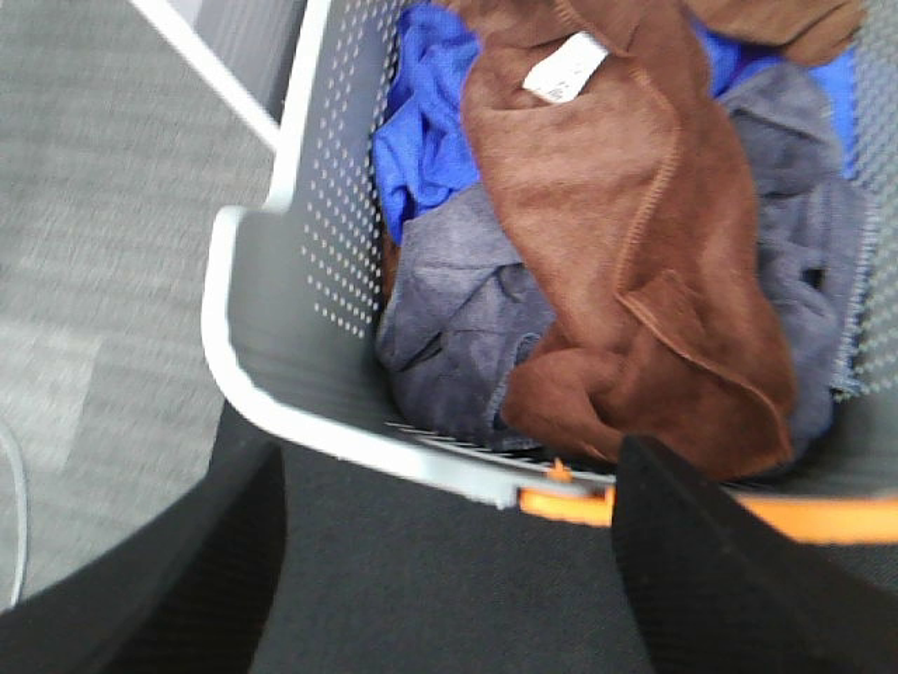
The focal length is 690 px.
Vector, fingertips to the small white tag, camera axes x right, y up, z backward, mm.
(53, 136, -193)

